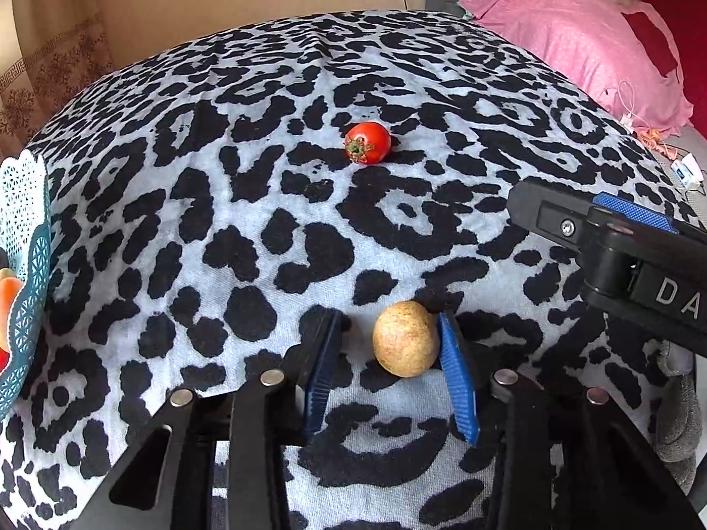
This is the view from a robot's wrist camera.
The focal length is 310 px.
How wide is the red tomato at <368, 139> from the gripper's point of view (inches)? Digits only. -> 1.0
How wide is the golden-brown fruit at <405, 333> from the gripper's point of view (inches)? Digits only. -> 0.9
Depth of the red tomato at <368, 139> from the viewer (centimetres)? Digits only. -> 17.2
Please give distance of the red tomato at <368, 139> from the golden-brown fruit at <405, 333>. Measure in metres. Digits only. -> 0.114
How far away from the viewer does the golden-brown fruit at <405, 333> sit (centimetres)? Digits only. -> 10.6
